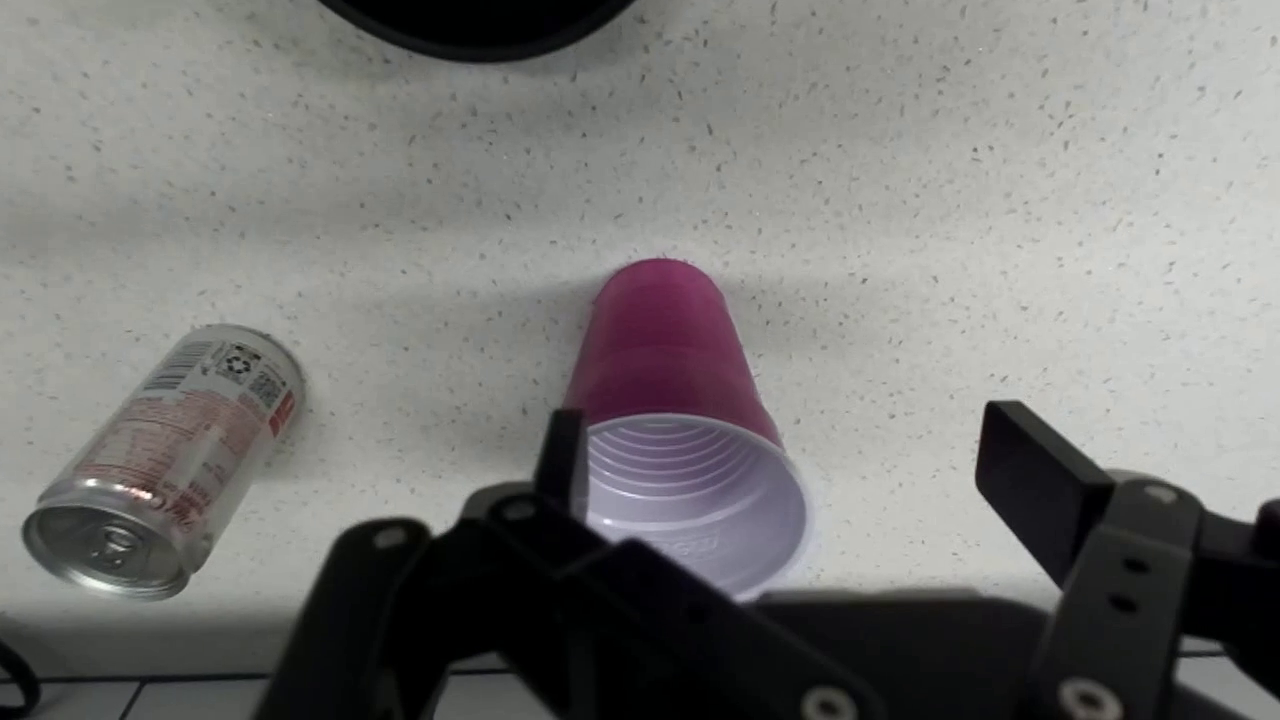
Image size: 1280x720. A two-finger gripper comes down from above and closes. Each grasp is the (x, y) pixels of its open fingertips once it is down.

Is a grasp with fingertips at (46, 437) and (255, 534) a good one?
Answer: Yes

